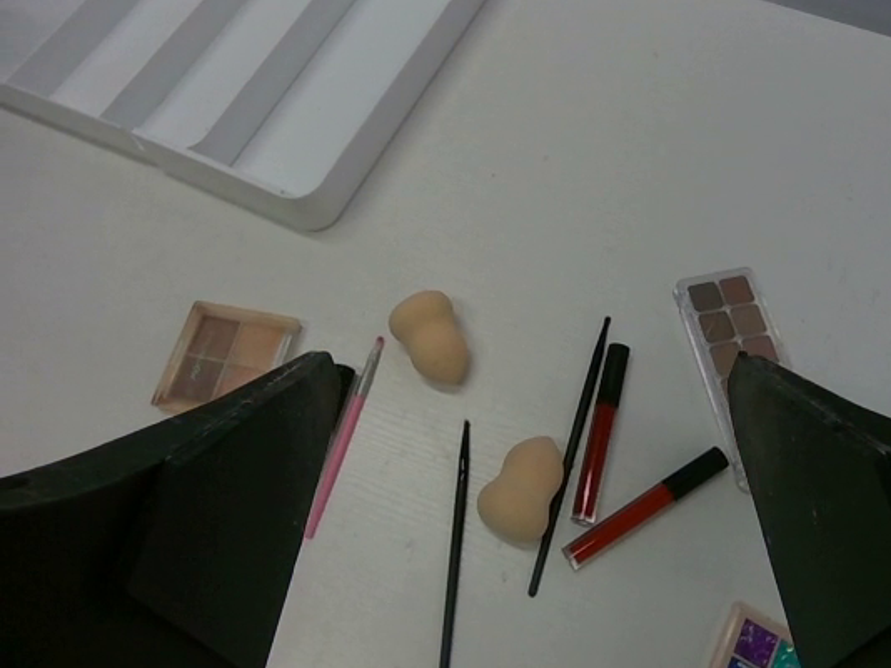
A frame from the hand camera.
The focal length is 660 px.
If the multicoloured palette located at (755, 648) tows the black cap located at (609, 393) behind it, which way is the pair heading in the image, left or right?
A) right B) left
A
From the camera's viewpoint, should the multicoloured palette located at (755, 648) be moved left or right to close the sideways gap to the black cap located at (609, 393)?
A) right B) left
B
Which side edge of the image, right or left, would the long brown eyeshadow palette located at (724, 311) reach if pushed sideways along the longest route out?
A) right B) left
B
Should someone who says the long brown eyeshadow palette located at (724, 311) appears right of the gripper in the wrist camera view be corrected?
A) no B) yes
A
